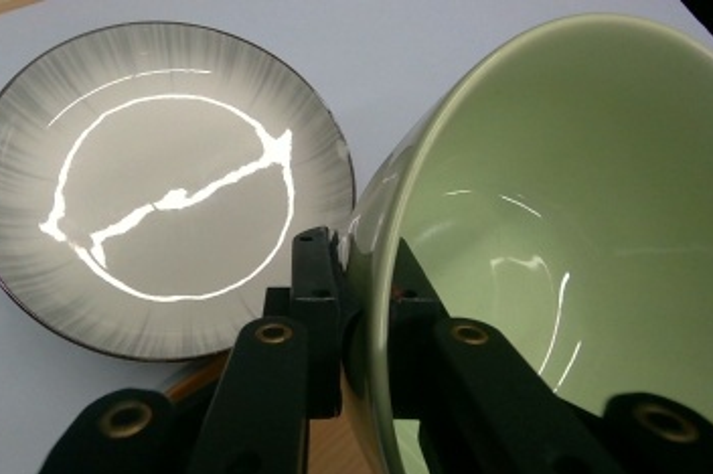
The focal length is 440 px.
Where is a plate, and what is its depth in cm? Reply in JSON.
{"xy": [161, 161], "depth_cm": 23.9}
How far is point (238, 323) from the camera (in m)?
0.214
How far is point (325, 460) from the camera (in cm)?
21.8
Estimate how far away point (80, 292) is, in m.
0.206
